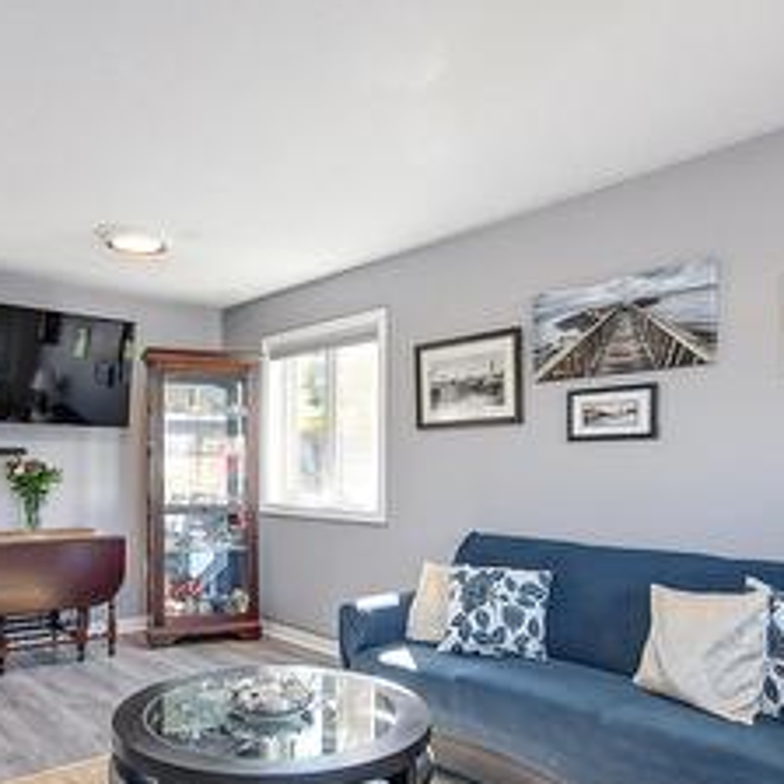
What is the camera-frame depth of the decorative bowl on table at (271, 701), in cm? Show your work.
Edge pixels: (231, 698), (313, 698)
Physical span across the line of sight ≈ 22.6 cm
Span in pixels = 313 − 231 = 82 px
Focal length ≈ 770 px
Depth = focal length × physical span ÷ span in pixels = 770 × 22.6 ÷ 82 = 212.2 cm
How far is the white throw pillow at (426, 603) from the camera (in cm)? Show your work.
Edge pixels: (437, 562), (423, 643)
Physical span across the line of sight ≈ 34.2 cm
Span in pixels = √((437 − 423)² + (643 − 562)²) = 82 px
Depth = focal length × physical span ÷ span in pixels = 770 × 34.2 ÷ 82 = 321.1 cm
